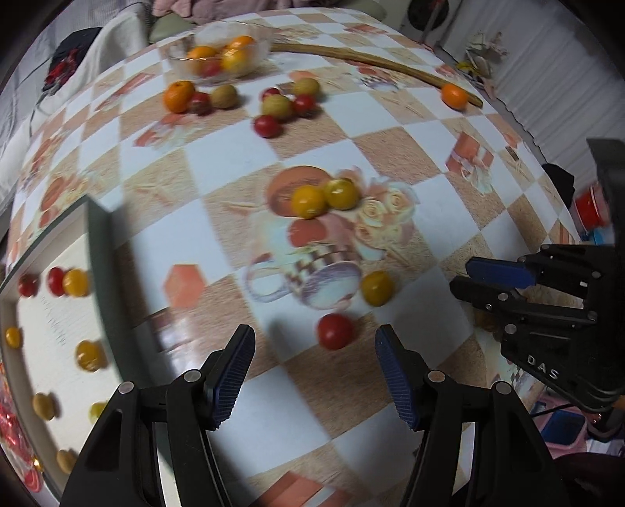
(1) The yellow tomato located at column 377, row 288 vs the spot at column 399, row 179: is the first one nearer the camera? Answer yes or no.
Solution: yes
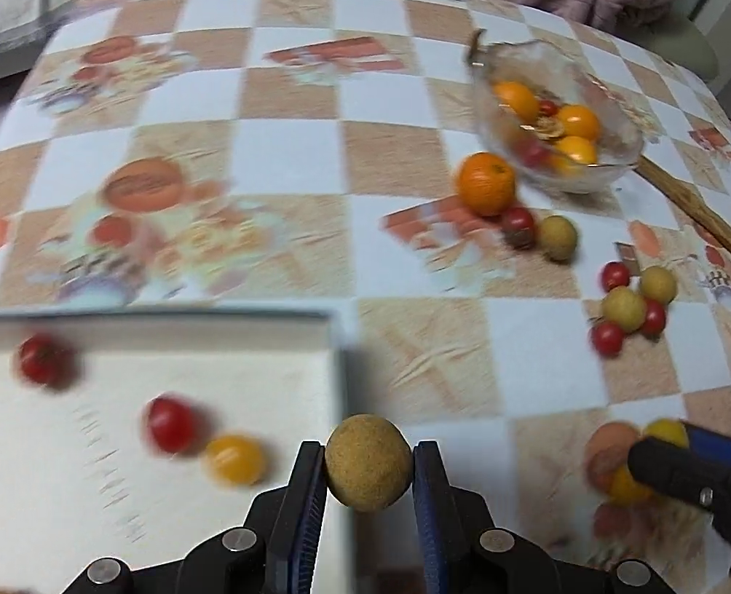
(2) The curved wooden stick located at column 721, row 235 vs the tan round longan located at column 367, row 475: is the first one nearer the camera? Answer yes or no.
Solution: no
